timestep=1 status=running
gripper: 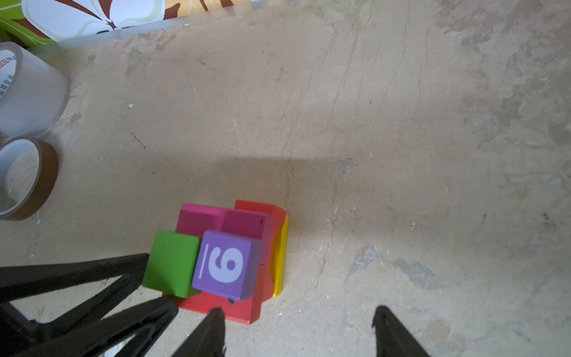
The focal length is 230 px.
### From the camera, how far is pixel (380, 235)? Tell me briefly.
Roughly 6.9 inches from the viewpoint.

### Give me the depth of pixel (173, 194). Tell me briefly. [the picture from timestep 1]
9.3 inches or so.

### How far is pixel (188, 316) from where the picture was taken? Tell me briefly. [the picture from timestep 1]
About 7.8 inches.

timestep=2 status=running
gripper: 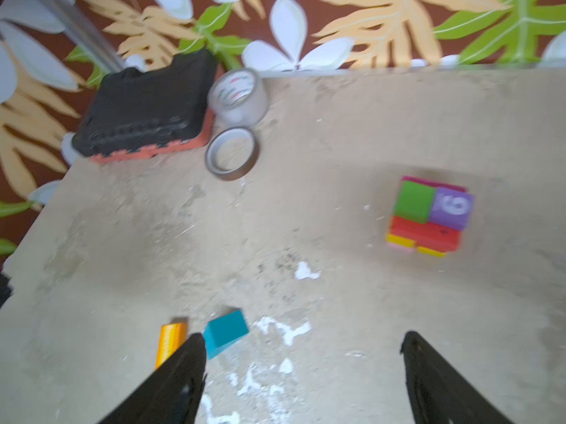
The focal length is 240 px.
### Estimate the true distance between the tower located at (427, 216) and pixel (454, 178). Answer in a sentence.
It's about 4.7 inches.

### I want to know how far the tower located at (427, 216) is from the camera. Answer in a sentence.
That's 8.1 inches.

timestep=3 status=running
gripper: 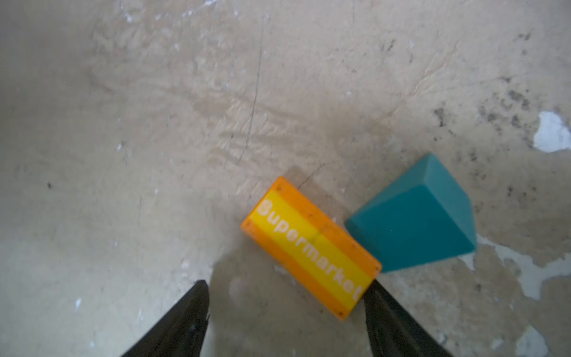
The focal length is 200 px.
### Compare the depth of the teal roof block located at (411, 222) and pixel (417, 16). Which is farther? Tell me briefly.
Farther: pixel (417, 16)

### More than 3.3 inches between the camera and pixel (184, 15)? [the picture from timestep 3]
yes

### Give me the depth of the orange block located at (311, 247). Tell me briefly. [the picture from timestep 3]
3.5 inches or so.

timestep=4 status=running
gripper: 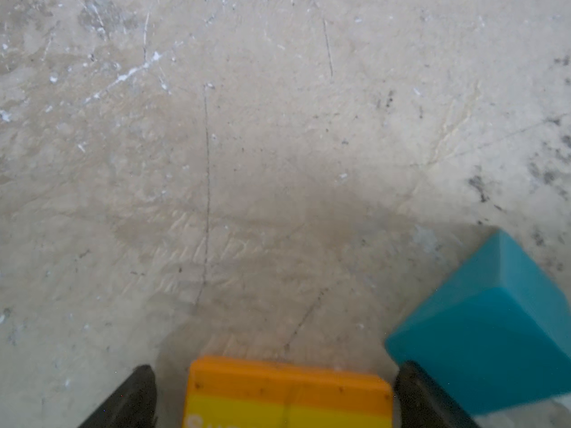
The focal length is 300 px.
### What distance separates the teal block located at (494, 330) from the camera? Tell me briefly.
Roughly 3.2 inches.

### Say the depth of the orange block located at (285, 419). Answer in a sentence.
The orange block located at (285, 419) sits about 3.3 inches away.

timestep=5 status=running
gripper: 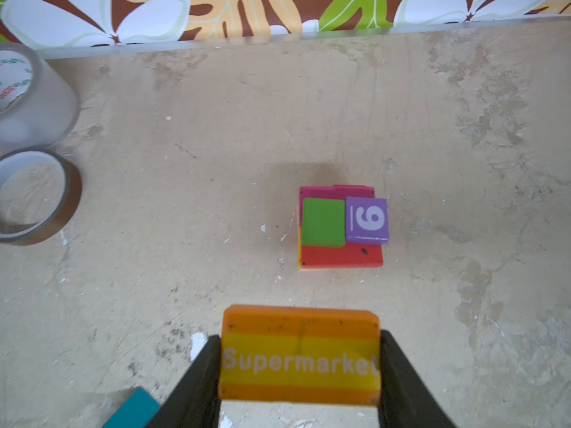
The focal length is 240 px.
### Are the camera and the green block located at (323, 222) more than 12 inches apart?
no

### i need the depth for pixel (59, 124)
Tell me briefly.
About 10.4 inches.

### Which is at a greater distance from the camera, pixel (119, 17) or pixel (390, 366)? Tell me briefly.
Looks like pixel (119, 17).

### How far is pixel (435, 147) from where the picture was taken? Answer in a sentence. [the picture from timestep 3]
The depth is 4.2 inches.

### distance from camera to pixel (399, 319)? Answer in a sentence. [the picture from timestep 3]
It's 2.6 inches away.

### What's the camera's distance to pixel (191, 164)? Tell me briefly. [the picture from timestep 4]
Roughly 4.5 inches.

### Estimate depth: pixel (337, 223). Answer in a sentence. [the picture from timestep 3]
I'd say 4.0 inches.

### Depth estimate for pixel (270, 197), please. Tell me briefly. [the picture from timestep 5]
Estimated at 9.9 inches.

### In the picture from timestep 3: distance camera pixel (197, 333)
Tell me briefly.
Maybe 3.3 inches.

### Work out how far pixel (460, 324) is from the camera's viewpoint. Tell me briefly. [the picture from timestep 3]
Looks like 3.8 inches.

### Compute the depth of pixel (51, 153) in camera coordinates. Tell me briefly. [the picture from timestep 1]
11.3 inches.

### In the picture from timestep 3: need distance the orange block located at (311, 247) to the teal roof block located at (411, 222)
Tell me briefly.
Roughly 1.6 inches.

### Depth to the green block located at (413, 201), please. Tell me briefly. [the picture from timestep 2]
Approximately 8.4 inches.

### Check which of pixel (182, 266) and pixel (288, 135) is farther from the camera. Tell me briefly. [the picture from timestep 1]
Farther: pixel (288, 135)

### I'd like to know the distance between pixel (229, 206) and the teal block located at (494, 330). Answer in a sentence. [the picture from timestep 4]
I get 3.4 inches.

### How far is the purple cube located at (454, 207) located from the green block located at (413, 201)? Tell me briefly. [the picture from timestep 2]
About 1.3 inches.

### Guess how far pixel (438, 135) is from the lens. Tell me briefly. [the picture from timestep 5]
About 10.8 inches.

